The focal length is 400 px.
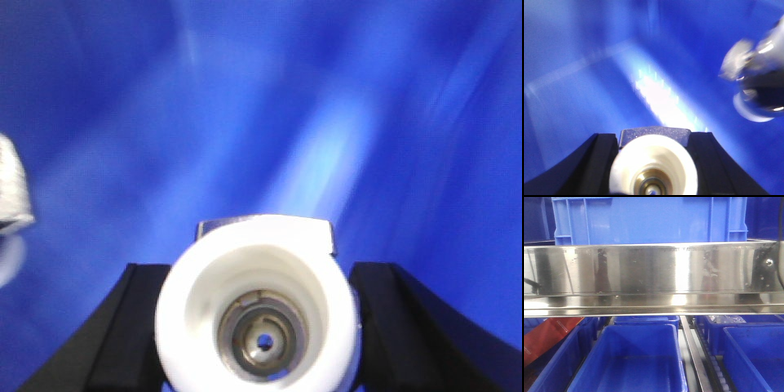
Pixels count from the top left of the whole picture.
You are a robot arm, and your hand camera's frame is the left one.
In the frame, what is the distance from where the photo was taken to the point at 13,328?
0.869ft

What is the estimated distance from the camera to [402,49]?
1.187 feet

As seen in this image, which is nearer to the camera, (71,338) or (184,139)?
(71,338)

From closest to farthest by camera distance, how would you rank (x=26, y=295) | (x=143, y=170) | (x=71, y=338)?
(x=71, y=338) → (x=26, y=295) → (x=143, y=170)

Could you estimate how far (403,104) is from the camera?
1.169 feet

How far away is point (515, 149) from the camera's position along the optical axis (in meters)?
0.26

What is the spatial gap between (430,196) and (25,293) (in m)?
0.30

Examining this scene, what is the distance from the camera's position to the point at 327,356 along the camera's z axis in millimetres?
83

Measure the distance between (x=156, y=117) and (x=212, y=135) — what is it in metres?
0.05

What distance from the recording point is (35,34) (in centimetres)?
30.8

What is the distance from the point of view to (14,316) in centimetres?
26.8

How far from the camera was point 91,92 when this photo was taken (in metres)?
0.35

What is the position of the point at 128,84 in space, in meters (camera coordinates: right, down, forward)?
(-0.119, -0.088, 0.366)

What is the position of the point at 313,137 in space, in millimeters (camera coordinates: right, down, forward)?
(46, -39, 354)

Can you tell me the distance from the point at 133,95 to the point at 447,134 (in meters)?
0.28

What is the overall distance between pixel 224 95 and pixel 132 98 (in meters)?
0.08

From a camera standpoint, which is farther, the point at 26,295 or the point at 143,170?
the point at 143,170

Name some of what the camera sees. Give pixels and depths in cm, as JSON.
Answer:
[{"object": "blue box wall", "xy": [367, 123], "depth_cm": 35.6}]
